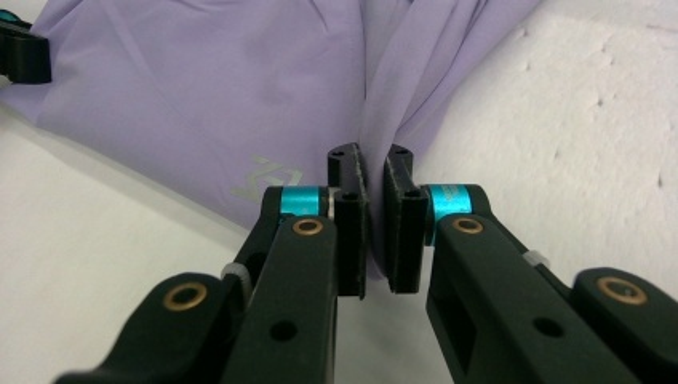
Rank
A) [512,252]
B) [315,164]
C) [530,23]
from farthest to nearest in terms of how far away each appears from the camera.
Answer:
[530,23] > [315,164] > [512,252]

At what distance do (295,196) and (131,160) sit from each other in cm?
8.8

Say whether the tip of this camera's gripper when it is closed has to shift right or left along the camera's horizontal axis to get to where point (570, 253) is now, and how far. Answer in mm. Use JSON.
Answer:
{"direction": "right", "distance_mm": 58}

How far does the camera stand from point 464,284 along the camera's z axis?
0.197 feet

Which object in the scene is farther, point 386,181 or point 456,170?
point 456,170

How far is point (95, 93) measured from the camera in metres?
0.153

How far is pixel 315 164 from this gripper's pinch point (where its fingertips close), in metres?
0.023

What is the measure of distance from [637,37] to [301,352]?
16.5 cm

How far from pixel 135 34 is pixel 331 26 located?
9.6 centimetres

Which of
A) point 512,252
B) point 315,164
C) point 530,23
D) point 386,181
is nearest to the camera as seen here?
point 512,252

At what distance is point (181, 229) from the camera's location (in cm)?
12.6

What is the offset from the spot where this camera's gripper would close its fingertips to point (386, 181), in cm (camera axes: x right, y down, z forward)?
(0.4, -0.9, -2.1)

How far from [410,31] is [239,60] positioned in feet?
0.239

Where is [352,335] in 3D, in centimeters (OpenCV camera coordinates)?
(0.4, 4.1, 9.9)

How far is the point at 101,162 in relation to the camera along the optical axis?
0.148 m

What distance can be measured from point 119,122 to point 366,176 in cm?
10.9

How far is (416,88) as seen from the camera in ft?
0.394

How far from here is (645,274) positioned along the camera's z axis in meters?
0.094

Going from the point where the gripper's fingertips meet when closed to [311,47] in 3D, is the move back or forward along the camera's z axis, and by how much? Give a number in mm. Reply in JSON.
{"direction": "forward", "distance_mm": 29}

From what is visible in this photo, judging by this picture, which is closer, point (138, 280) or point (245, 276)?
point (245, 276)

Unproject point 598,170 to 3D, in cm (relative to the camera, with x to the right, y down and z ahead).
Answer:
(8.2, -0.7, 10.9)

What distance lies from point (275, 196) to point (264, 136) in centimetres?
4.5

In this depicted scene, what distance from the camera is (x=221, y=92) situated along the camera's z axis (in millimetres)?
141

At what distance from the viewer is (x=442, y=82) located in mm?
125

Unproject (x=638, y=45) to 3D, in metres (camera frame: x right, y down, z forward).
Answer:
(0.111, -0.054, 0.128)

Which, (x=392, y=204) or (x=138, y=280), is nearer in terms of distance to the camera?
(x=392, y=204)

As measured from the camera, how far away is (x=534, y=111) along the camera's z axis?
0.404ft
